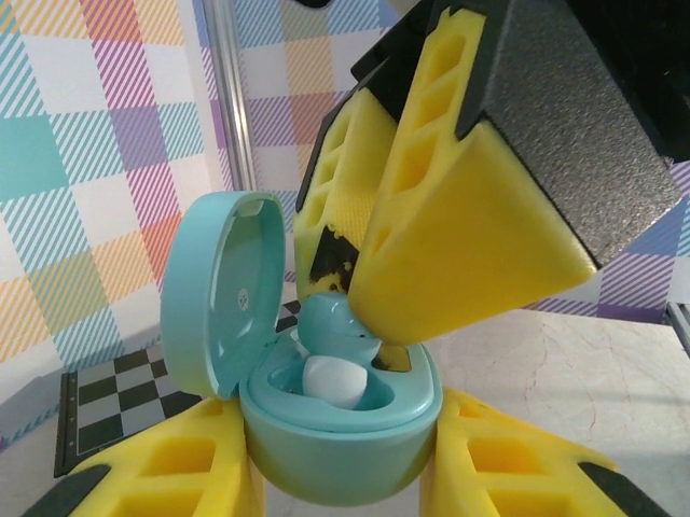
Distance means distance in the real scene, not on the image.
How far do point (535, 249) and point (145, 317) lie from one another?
0.702 meters

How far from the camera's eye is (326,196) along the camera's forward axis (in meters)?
0.109

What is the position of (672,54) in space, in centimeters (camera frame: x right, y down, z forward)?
(6.8, -4.2, 8.6)

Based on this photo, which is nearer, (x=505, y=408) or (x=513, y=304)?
(x=513, y=304)

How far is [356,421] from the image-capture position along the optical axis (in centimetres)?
6.6

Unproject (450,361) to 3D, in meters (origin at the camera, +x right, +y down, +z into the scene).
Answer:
(0.144, 0.132, 0.548)

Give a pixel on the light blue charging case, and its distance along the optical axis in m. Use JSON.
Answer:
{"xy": [339, 425], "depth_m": 0.065}

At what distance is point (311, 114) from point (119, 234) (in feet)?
1.257

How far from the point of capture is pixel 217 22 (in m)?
0.738

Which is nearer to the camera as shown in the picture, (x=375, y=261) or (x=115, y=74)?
(x=375, y=261)

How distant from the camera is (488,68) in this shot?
0.202 ft

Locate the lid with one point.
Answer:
(220, 291)

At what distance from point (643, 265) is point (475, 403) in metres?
0.701

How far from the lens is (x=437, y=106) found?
0.077 m

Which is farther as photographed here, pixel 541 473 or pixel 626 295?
pixel 626 295

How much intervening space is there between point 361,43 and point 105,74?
0.387 metres

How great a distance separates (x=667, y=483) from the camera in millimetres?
363

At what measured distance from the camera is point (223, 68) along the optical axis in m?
0.766

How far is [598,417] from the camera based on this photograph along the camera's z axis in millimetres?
437
